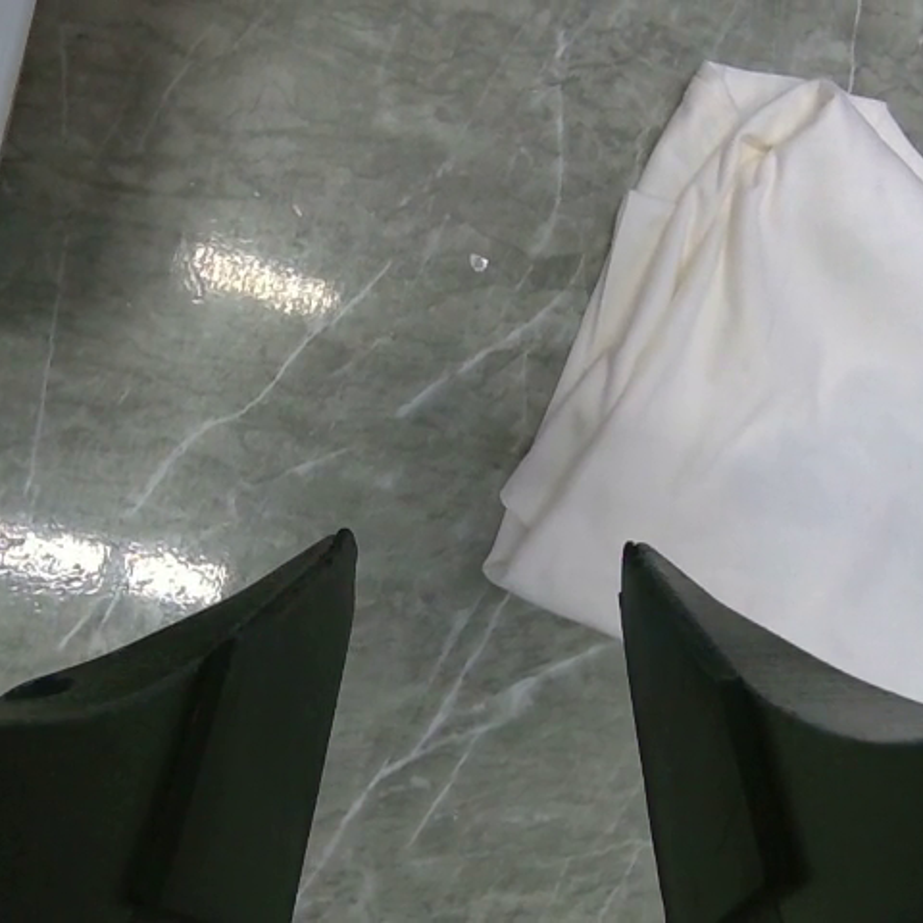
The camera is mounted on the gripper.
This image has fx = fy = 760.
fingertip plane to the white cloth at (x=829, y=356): 6 in
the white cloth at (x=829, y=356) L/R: right
